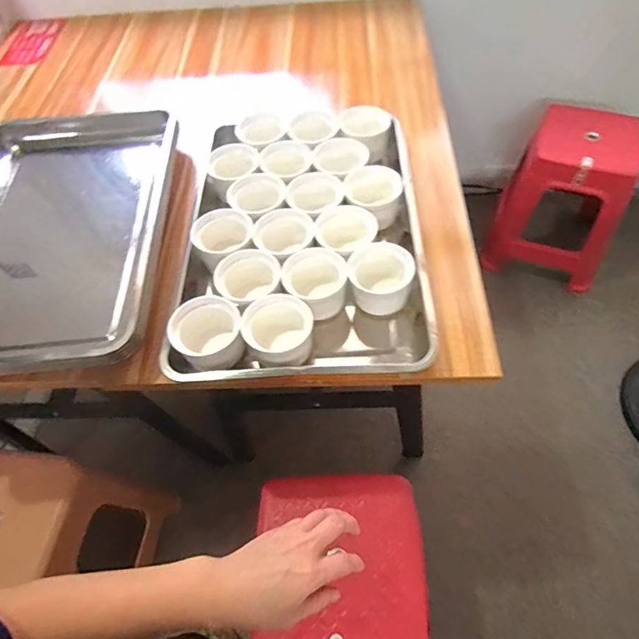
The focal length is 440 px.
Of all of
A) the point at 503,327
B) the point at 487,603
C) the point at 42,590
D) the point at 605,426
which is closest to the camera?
the point at 42,590

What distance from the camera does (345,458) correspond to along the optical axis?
1.31 metres

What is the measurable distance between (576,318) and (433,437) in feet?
2.13

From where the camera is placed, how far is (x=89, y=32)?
1.27 meters

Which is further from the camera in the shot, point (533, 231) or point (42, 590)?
point (533, 231)

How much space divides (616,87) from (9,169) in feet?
6.08

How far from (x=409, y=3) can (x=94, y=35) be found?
2.876 ft

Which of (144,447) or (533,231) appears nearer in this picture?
(144,447)

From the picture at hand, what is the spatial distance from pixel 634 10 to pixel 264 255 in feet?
5.09

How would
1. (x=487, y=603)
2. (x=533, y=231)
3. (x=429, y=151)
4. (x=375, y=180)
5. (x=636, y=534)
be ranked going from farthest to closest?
(x=533, y=231), (x=636, y=534), (x=487, y=603), (x=429, y=151), (x=375, y=180)

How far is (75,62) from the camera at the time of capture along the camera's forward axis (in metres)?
1.18

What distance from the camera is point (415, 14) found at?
46.33 inches

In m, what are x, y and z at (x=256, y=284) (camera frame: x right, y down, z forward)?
(-0.104, -0.058, 0.739)

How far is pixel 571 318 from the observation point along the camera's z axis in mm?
1443

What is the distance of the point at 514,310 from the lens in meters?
1.50

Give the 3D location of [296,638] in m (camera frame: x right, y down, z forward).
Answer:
(-0.037, 0.507, 0.685)

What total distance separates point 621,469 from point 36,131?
1699 millimetres

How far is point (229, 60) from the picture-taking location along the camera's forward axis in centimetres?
114.7

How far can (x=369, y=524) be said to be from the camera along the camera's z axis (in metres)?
0.77

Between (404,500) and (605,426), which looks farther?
(605,426)

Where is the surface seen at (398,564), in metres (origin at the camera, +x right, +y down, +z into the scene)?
(0.134, 0.415, 0.729)

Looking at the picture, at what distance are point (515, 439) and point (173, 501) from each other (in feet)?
3.20

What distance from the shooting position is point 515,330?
4.864ft
